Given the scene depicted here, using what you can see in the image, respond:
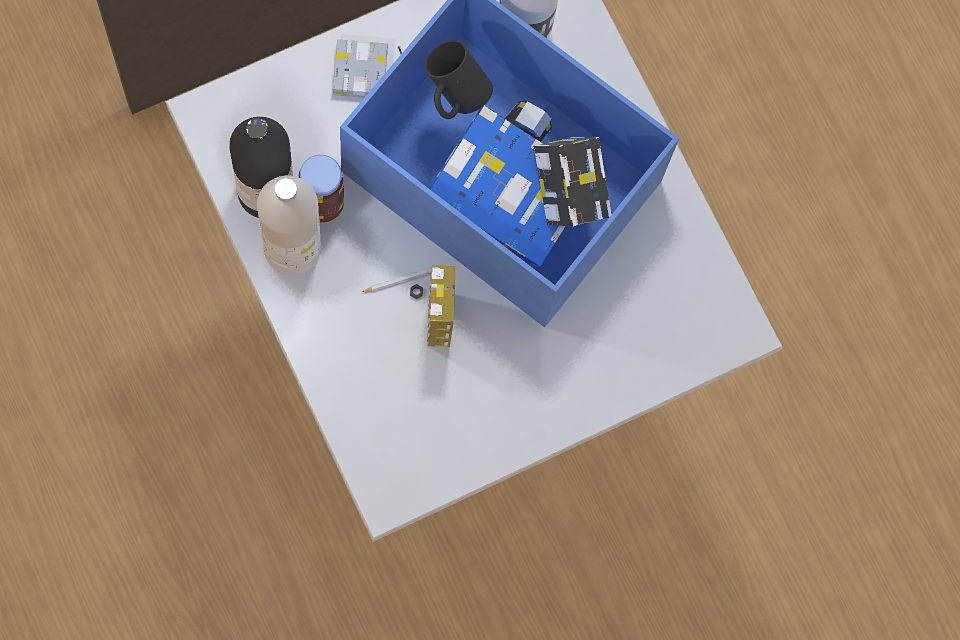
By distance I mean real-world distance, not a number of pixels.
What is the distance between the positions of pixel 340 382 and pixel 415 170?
0.356 metres

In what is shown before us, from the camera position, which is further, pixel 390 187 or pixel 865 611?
pixel 865 611

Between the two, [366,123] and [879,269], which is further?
[879,269]

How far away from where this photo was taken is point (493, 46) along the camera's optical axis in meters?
3.645

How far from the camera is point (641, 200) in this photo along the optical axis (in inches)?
141.24

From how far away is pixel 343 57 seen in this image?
3661mm

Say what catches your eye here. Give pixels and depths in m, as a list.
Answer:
- mug [457, 79]: 3.455 m

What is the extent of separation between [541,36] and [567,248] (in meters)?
0.347

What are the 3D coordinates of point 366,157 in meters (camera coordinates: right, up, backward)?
(-0.168, 0.241, -3.476)

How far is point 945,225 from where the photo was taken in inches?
182.56

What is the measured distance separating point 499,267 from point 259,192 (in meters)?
0.374

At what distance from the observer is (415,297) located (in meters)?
3.596

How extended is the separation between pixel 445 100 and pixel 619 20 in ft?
3.645

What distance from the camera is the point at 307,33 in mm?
4639

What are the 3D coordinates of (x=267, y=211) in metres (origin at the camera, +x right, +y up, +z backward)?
(-0.305, 0.156, -3.362)

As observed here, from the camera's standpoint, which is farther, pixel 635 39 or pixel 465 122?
pixel 635 39

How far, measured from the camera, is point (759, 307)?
3.627m

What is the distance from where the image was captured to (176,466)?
175.20 inches
